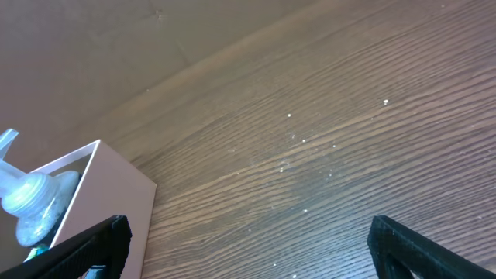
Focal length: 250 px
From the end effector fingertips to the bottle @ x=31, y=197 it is 23.9 cm.
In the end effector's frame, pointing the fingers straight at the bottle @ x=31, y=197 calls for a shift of 19.8 cm to the left and 7.3 cm down.
